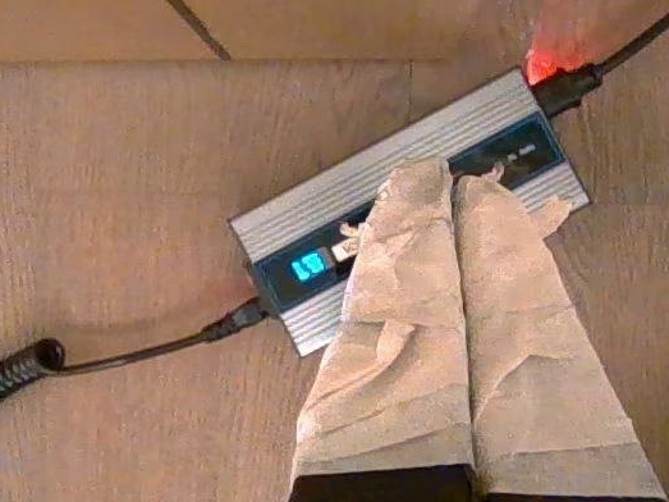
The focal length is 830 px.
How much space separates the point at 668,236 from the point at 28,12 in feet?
1.449

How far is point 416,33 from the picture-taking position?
49.4cm

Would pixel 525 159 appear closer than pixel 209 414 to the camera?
Yes

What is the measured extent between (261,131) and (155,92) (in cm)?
8.1

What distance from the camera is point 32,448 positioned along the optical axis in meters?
0.610

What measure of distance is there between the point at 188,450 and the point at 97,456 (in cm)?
6.6

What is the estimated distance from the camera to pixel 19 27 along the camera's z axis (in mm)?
482

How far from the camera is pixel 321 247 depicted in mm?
543

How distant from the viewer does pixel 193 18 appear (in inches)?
18.53

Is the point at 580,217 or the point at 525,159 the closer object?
the point at 525,159

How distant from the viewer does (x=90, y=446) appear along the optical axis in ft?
1.995

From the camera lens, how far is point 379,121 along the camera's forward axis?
592mm

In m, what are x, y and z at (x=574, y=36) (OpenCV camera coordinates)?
(0.172, -0.154, 0.584)

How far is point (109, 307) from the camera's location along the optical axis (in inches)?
23.77

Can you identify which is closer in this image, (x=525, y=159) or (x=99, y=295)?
(x=525, y=159)

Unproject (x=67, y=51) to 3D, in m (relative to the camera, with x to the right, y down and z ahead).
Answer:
(-0.175, -0.131, 0.548)

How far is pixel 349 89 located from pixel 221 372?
0.728ft

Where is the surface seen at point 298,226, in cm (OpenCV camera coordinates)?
(-2.3, -1.7, 54.4)

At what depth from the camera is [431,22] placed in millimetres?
466

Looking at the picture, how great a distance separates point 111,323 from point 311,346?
0.513 ft

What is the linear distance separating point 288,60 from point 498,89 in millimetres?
147
